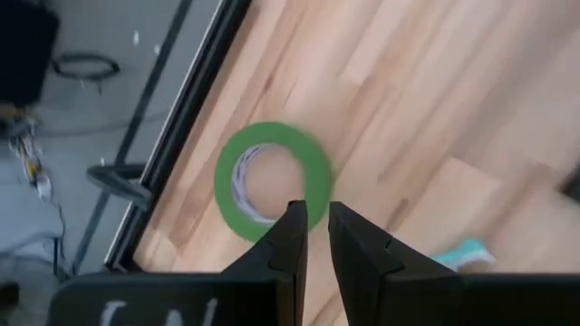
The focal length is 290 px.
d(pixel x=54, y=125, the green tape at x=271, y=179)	2.117 meters
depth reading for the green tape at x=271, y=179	0.311 meters
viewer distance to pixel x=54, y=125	1.816 meters
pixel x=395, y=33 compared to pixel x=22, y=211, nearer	Pixel x=395, y=33
